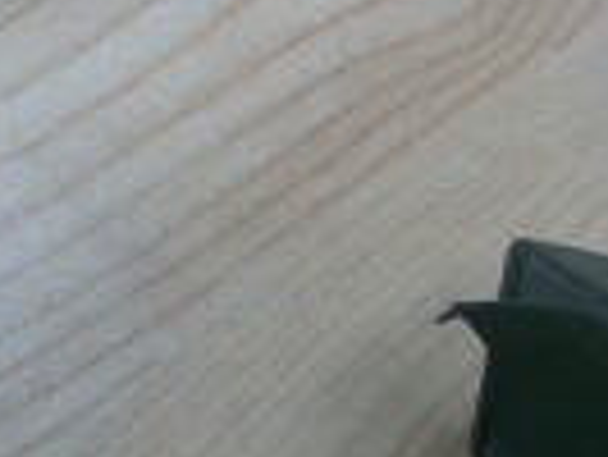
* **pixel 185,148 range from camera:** 12 cm
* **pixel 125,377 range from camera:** 11 cm
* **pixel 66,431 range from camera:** 10 cm
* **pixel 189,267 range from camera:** 11 cm
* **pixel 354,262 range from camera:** 12 cm
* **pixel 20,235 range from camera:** 11 cm
